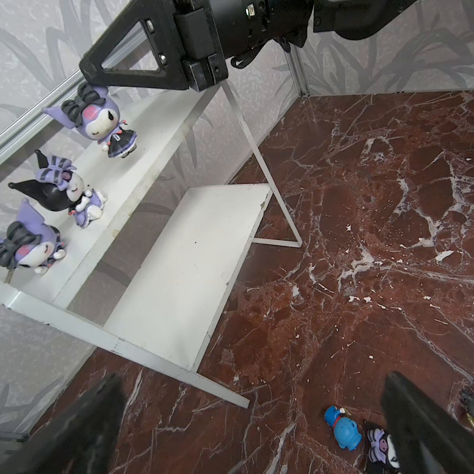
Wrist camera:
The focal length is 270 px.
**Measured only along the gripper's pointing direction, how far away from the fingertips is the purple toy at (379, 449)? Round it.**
11 cm.

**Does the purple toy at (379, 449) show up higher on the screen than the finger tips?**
No.

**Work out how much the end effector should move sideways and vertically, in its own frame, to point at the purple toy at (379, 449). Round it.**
Right by 14 cm; down by 25 cm.

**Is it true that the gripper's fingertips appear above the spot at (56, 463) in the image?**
Yes.

